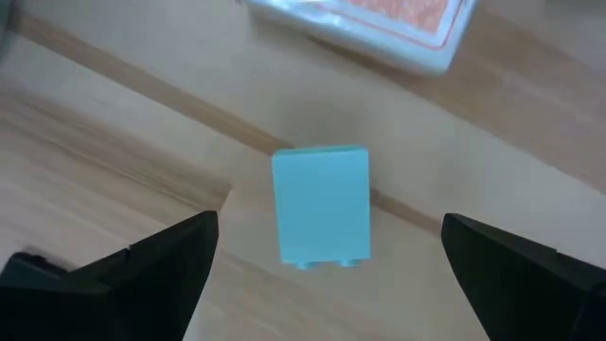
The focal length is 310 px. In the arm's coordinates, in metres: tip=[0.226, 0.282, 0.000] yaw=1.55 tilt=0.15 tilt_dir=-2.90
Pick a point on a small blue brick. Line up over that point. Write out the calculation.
Small blue brick: pixel (322, 206)
Where the gripper would land: (333, 224)
Gap right in the image ≈ -0.004 m
Gap up in the image ≈ 0.010 m
Image right, in the arm's axes = (cos(yaw), sin(yaw)) = (cos(1.55), sin(1.55)) = (0.021, 1.000)
Image up, in the arm's axes = (-sin(yaw), cos(yaw)) = (-1.000, 0.021)
Move = gap right × image right + gap up × image up = -0.004 × (0.021, 1.000) + 0.010 × (-1.000, 0.021) = (-0.010, -0.004) m
Goal = tip + move = (0.226, 0.282) + (-0.010, -0.004) = (0.216, 0.278) m
Length of the move = √((-0.010)² + (-0.004)²) = 0.011 m
Lined up to begin with (within 0.02 m)? 0.011 < 0.02, so yes
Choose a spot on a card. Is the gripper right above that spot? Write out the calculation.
Card: pixel (380, 26)
Where the gripper would land: (333, 224)
Gap right in the image ≈ 0.012 m
Gap up in the image ≈ 0.064 m
Image right, in the arm's axes = (cos(yaw), sin(yaw)) = (cos(1.55), sin(1.55)) = (0.021, 1.000)
Image up, in the arm's axes = (-sin(yaw), cos(yaw)) = (-1.000, 0.021)
Move = gap right × image right + gap up × image up = 0.012 × (0.021, 1.000) + 0.064 × (-1.000, 0.021) = (-0.064, 0.013) m
Goal = tip + move = (0.226, 0.282) + (-0.064, 0.013) = (0.162, 0.295) m
Length of the move = √((-0.064)² + 0.013²) = 0.065 m
Lined up (within 0.02 m)? 0.065 ≥ 0.02, so no
